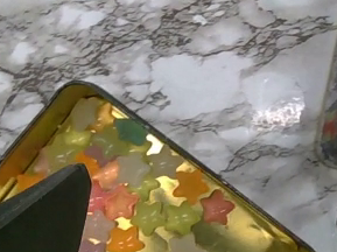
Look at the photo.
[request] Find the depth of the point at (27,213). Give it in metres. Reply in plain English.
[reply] Relative to the camera, the point at (27,213) sits at a depth of 0.118 meters.
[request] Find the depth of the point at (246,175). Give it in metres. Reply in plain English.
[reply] Relative to the camera, the point at (246,175) sits at a depth of 0.288 meters.
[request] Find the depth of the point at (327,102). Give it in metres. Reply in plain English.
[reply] Relative to the camera, the point at (327,102) sits at a depth of 0.286 meters.
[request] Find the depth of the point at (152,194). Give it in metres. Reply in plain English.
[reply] Relative to the camera, the point at (152,194) sits at a depth of 0.279 meters.
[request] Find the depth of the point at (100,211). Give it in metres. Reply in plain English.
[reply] Relative to the camera, the point at (100,211) sits at a depth of 0.279 meters.
